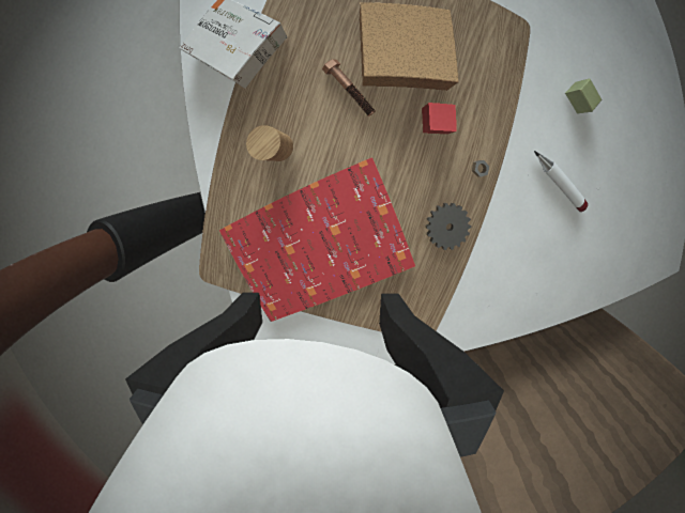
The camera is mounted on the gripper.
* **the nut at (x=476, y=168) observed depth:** 254 millimeters
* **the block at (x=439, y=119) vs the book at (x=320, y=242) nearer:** the block
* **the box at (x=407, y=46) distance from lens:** 196 millimeters
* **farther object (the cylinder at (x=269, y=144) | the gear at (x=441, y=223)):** the gear
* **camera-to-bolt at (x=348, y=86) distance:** 230 millimeters
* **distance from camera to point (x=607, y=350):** 451 millimeters
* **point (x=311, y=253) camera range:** 281 millimeters
